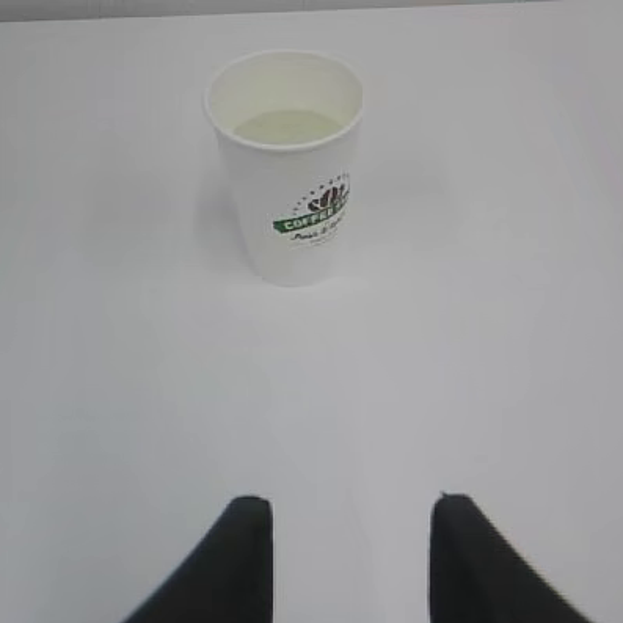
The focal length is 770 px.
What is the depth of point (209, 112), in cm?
40.2
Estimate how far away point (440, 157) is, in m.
0.56
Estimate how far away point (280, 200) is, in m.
0.42
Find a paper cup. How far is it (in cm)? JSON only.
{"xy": [289, 167], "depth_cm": 39.6}
